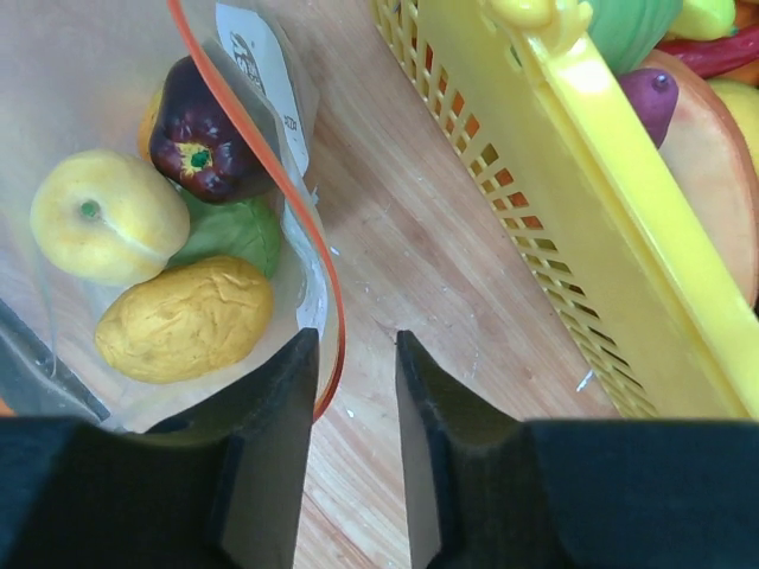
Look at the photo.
the pale yellow fruit @ (109, 219) left-right offset (meters; positive means right):
-0.109
gripper advance to level with the pale yellow fruit @ (109, 219) (meters):
0.067
